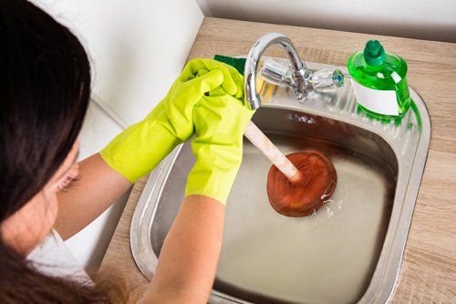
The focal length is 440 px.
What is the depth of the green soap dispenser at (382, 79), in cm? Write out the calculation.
Edges: (376, 39), (376, 116)
Real size ≈ 13.3 cm
Size in pixels = 116 - 39 = 77 px
Distance from the camera = focal length × real size / size in pixels = 440 × 13.3 / 77 = 76.0 cm
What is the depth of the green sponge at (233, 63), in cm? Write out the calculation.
Edges: (214, 55), (244, 71)
Real size ≈ 6.6 cm
Size in pixels = √((244 - 214)² + (71 - 55)²) = 34 px
Distance from the camera = focal length × real size / size in pixels = 440 × 6.6 / 34 = 85.4 cm
